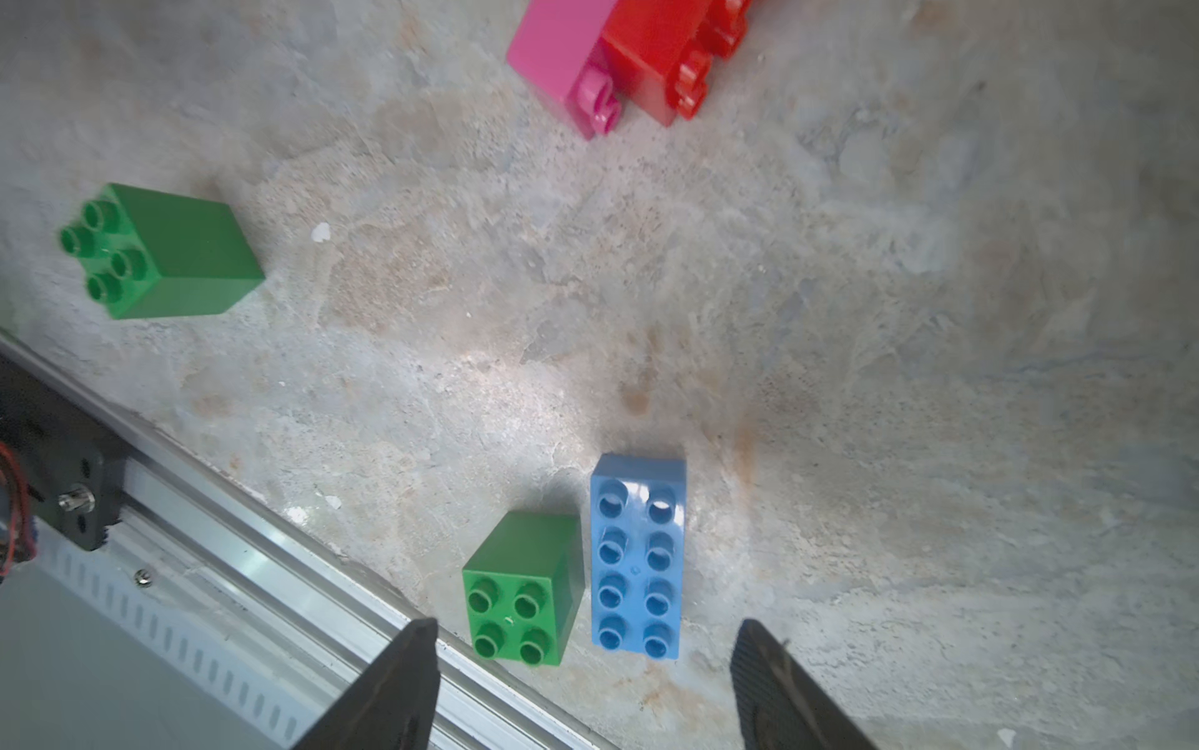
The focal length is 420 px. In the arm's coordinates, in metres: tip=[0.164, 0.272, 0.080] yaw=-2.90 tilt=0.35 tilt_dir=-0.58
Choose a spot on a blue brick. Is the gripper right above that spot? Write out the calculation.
Blue brick: at (638, 559)
Where the gripper would land: (622, 525)
Gap right in the image ≈ 0.005 m
Gap up in the image ≈ -0.012 m
Image right, in the arm's axes = (cos(yaw), sin(yaw)) = (cos(-2.90), sin(-2.90)) = (-0.971, -0.239)
Image up, in the arm's axes = (-sin(yaw), cos(yaw)) = (0.239, -0.971)
Move = gap right * image right + gap up * image up = 0.005 * (-0.971, -0.239) + (-0.012) * (0.239, -0.971) = (-0.008, 0.010) m
New position = tip + move = (0.164, 0.272) + (-0.008, 0.010) = (0.156, 0.282) m
Distance to move = sqrt((-0.008)^2 + 0.010^2) = 0.013 m
Lined up (within 0.02 m)? 0.013 < 0.02, so yes
